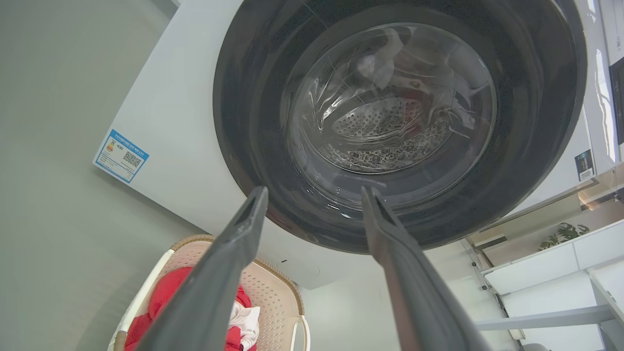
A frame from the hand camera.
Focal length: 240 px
Nearer to camera: the spot at pixel (462, 165), or the spot at pixel (159, 226)? Tell me briefly.
=> The spot at pixel (462, 165) is nearer.
Nearer to camera: the spot at pixel (338, 204), or the spot at pixel (431, 78)? Tell me briefly.
=> The spot at pixel (431, 78) is nearer.
Nearer to camera: the spot at pixel (515, 88), or the spot at pixel (483, 197)? Tell me briefly.
=> The spot at pixel (515, 88) is nearer.
From this vantage point, how far off is the spot at pixel (430, 27)? No need to be exact. Tell me briefly.
=> 0.26 m or so.
